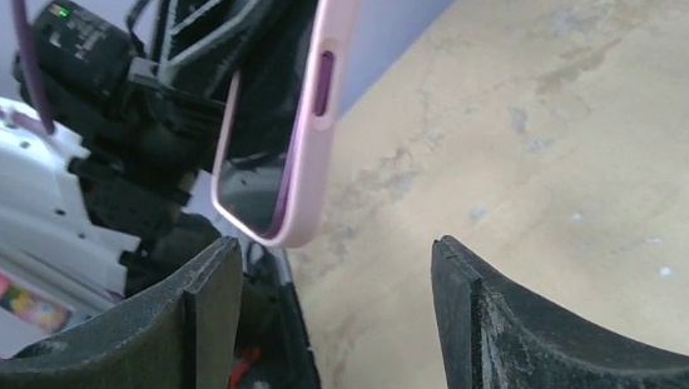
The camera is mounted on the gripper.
Depth ordering question: the surface at [227, 155] in front of the surface at [603, 143] relative to the camera? Yes or no?
Yes.
In three-dimensional space, how far apart are the surface at [201, 382] and the surface at [336, 160] in centimetres?
55.3 cm.
Is the surface at [336, 160] at less than 30 cm from the camera? Yes or no?
No.
Which is farther from the spot the photo was taken from, the surface at [534, 268] or the surface at [83, 308]?
The surface at [83, 308].
What is the Euclidean distance between the surface at [603, 143] and the surface at [534, 268] in centimetres?
10.0 cm.
distance from camera to the surface at [201, 382] in centimetres?
10.5 cm.
does the camera sit more than 30 cm from the surface at [259, 263]
Yes or no?
Yes.
